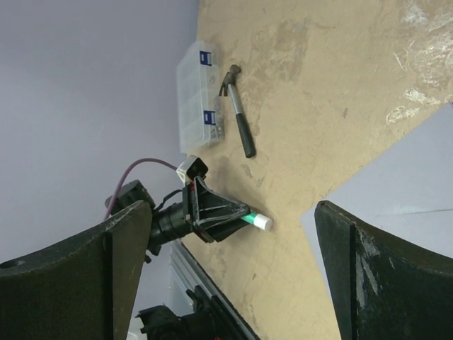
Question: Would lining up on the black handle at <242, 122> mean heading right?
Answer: Yep.

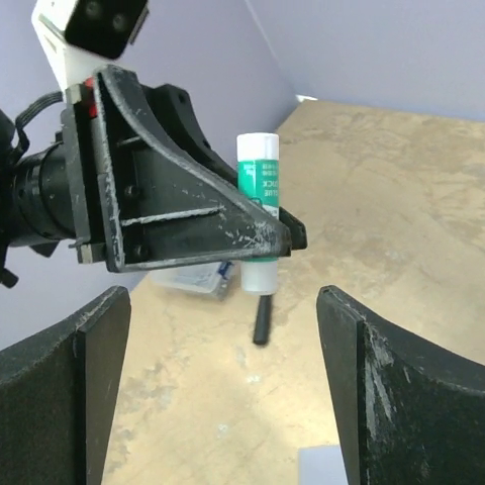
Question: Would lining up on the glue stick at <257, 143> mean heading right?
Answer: Yep.

